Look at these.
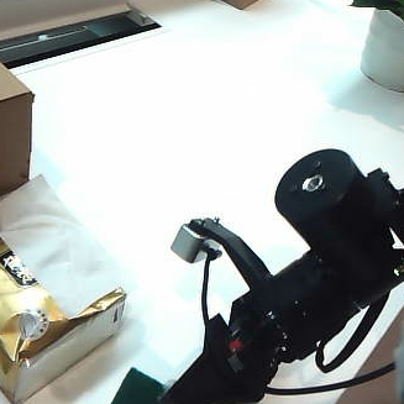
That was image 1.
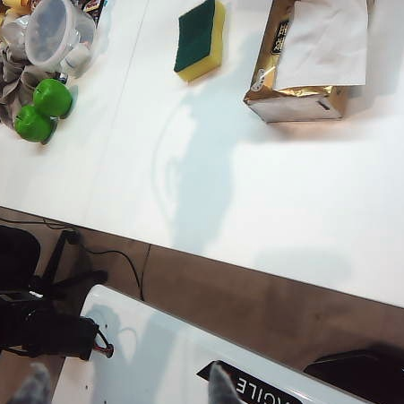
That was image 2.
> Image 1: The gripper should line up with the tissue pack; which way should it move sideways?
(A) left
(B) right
A
